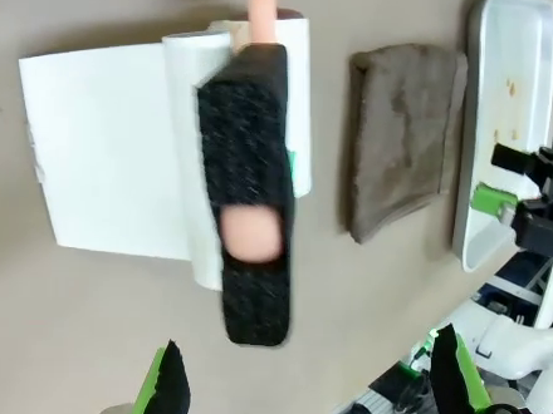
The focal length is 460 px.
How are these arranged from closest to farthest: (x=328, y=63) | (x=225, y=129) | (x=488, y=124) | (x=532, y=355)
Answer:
(x=225, y=129) < (x=328, y=63) < (x=488, y=124) < (x=532, y=355)

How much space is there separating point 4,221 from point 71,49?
0.096 m

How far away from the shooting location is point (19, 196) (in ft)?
0.695

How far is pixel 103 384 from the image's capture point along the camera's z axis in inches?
11.10

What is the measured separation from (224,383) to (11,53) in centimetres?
29.6

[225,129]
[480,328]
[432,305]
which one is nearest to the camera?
[225,129]

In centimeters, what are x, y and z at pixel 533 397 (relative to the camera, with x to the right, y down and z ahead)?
(46.1, 34.1, 67.8)

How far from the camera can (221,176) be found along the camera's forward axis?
11.3 cm

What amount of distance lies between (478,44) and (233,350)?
1.265ft

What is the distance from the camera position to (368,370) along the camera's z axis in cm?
53.0

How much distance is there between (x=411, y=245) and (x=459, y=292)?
0.729ft

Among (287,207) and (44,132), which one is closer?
(287,207)

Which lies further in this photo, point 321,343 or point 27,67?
point 321,343

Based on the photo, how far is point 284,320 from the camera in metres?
0.131

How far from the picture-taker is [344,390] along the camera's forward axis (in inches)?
20.02

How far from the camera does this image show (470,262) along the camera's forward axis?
1.900ft

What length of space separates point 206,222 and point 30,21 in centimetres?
13.4

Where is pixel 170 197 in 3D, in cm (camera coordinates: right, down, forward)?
(-4.7, -0.4, 20.0)

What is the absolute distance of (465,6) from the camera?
436 mm

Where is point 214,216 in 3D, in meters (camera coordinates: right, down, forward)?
(-0.016, 0.003, 0.120)

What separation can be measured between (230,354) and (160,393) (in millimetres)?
259

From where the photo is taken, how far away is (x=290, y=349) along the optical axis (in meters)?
0.407

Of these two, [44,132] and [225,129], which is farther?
[44,132]
